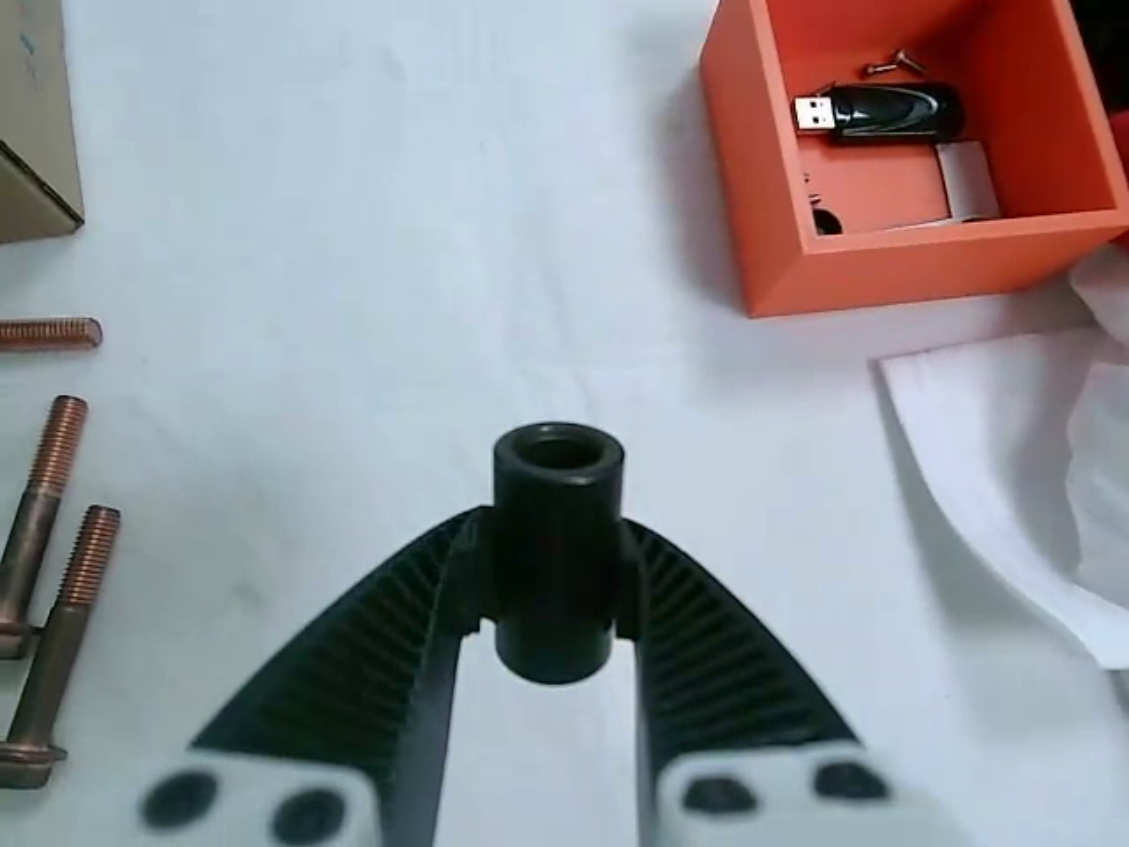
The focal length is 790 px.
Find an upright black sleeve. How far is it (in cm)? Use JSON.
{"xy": [560, 479], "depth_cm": 11.9}
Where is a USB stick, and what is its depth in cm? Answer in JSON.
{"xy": [879, 112], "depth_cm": 27.1}
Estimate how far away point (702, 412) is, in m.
0.255
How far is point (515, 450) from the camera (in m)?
0.130
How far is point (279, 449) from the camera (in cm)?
24.2
